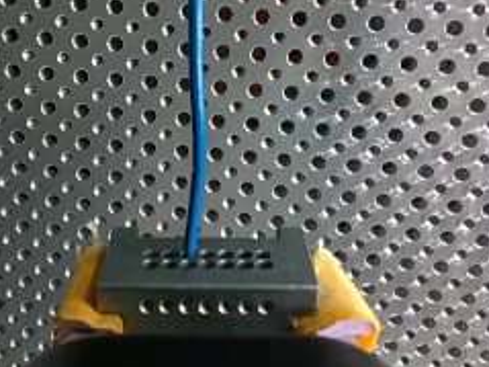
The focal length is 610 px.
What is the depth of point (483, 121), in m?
0.340
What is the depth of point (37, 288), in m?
0.411
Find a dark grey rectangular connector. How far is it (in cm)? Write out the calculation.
Pixel: (236, 292)
Edges: (101, 280), (316, 280)
Apparent size = 316 - 101 = 215 px
Real size ≈ 4.0 cm
Depth = focal length × real size / apparent size = 610 × 4.0 / 215 = 11.3 cm
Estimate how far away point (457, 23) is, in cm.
32.5
